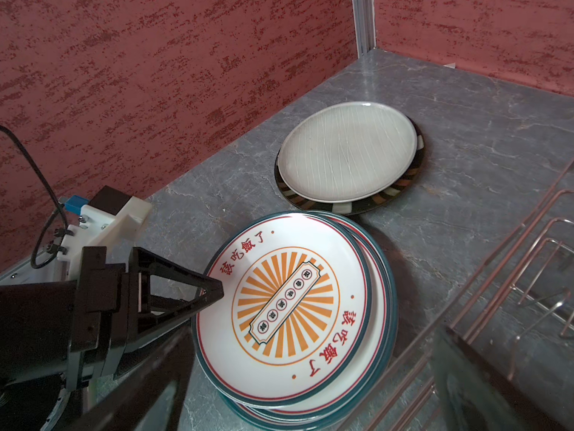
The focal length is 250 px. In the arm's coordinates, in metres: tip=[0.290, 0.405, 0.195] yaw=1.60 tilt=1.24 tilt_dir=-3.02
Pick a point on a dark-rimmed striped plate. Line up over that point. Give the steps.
Dark-rimmed striped plate: at (402, 185)
Going straight down, the gripper lands at: (357, 402)
Error right in the picture ≈ 0.086 m
Error up in the picture ≈ 0.200 m
Picture right, in the arm's axes = (cos(yaw), sin(yaw)) = (cos(1.60), sin(1.60)) = (-0.029, 1.000)
Picture up, in the arm's axes = (-sin(yaw), cos(yaw)) = (-1.000, -0.029)
Move = error right * picture right + error up * picture up = 0.086 * (-0.029, 1.000) + 0.200 * (-1.000, -0.029) = (-0.202, 0.080) m
Goal = tip + move = (0.290, 0.405) + (-0.202, 0.080) = (0.088, 0.485) m
Distance to move = sqrt((-0.202)^2 + 0.080^2) = 0.217 m
Lined up already (within 0.02 m)? 0.217 >= 0.02, so no
